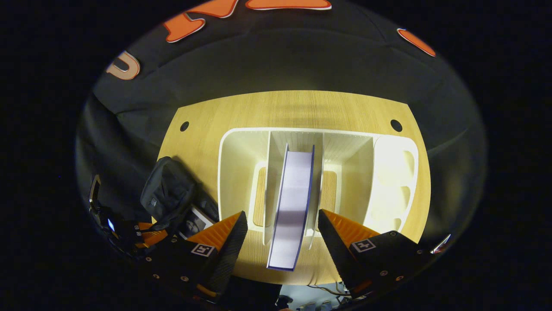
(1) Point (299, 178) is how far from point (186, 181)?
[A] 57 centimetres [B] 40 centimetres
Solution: [B]
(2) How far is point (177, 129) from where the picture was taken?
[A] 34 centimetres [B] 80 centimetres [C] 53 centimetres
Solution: [C]
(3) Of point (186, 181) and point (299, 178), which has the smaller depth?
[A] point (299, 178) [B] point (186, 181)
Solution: [A]
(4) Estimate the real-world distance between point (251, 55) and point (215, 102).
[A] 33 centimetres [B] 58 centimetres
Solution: [A]
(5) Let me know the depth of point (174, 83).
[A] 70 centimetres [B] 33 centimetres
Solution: [B]
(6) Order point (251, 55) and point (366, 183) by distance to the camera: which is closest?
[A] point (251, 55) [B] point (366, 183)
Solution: [B]
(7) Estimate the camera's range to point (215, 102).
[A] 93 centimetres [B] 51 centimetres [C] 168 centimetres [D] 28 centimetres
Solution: [B]
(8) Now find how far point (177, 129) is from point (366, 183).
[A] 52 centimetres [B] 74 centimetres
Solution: [B]
